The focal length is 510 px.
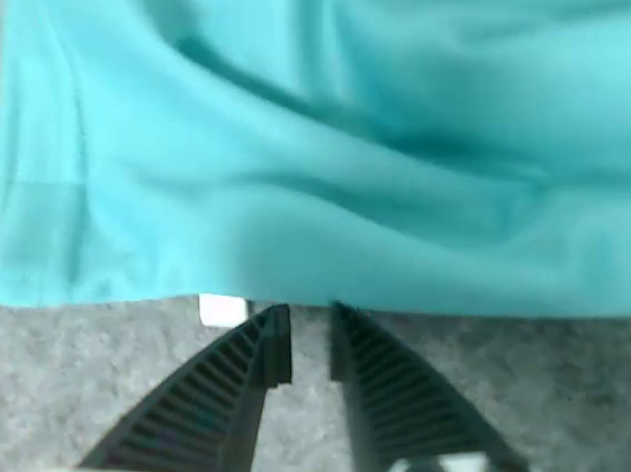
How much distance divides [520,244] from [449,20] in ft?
0.198

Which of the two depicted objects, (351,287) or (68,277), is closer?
(351,287)

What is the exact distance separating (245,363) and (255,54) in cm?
8.4

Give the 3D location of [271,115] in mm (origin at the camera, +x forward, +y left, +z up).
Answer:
(131, 11, 31)

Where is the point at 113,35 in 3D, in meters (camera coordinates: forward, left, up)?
(0.144, 0.057, 0.057)

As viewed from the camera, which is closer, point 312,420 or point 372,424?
point 372,424

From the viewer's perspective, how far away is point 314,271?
129mm

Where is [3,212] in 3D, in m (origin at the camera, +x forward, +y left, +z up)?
(0.155, 0.094, 0.007)

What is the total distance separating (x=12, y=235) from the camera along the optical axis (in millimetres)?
155

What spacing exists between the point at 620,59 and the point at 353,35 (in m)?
0.066

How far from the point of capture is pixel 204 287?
0.135 meters

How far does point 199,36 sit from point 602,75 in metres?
0.106

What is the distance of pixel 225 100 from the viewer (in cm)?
13.5

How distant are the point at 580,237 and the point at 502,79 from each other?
0.146ft

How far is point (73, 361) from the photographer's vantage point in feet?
0.501

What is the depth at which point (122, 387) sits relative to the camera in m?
0.151

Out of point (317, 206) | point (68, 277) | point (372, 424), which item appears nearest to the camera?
point (372, 424)

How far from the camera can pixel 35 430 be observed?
155 mm

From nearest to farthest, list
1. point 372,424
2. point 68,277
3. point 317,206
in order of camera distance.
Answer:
point 372,424
point 317,206
point 68,277

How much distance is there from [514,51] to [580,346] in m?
0.077

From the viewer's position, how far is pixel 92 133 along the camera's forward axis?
0.149 meters

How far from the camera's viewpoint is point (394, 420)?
3.53 inches

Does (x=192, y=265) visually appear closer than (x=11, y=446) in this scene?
Yes
